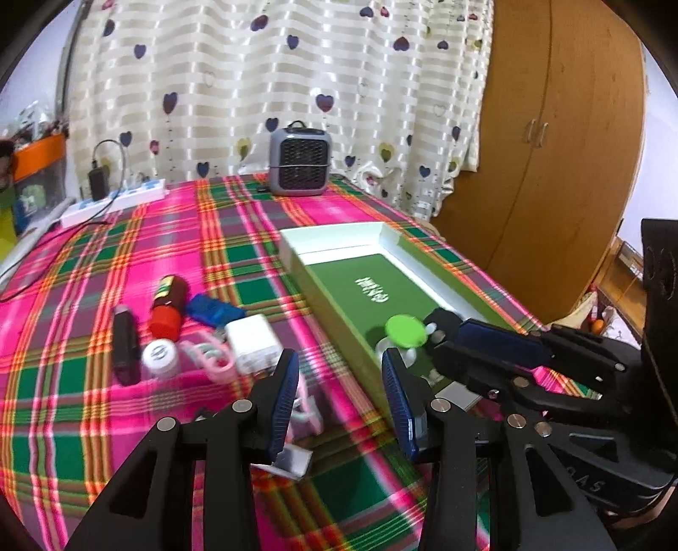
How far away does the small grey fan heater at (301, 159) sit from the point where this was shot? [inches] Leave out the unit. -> 16.9
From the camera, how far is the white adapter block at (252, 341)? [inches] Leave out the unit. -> 7.0
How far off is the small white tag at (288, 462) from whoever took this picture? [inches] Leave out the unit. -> 4.8
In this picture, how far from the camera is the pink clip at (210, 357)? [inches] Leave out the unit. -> 6.4
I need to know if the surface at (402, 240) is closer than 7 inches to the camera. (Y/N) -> N
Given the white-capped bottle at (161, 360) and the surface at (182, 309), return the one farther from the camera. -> surface at (182, 309)
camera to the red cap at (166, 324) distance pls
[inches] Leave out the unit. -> 6.5
